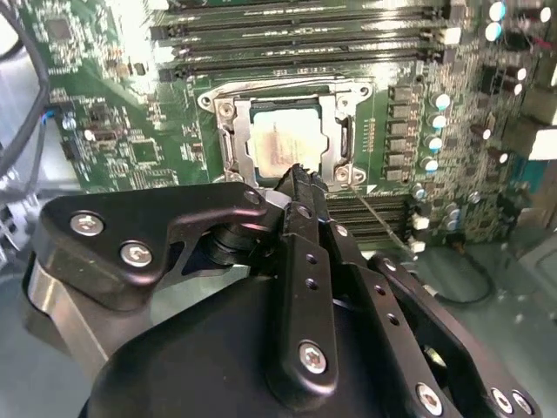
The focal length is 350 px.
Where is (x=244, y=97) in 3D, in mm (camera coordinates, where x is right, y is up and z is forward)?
(-19, 65, 203)

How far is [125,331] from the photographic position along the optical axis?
2.56 inches

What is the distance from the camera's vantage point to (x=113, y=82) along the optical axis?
20.1cm

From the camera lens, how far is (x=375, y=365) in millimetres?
73

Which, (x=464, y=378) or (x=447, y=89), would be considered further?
(x=447, y=89)

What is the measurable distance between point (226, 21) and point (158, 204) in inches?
5.38

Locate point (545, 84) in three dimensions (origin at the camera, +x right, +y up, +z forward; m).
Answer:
(0.148, 0.068, 0.188)

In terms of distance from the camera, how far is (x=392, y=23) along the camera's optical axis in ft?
0.60

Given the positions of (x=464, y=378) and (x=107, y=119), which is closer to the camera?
(x=464, y=378)

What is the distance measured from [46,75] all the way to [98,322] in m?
0.18

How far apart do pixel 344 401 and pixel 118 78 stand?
0.670 feet

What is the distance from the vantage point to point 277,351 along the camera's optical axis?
6.2 cm

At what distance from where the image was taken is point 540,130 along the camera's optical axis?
0.613ft

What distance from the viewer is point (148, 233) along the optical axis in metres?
0.07

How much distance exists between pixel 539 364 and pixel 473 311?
4.1 centimetres

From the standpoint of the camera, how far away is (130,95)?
0.671 feet

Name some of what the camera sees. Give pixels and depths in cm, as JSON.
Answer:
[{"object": "cpu cover", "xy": [330, 131], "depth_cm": 20.8}]

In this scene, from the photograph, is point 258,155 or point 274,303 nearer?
point 274,303
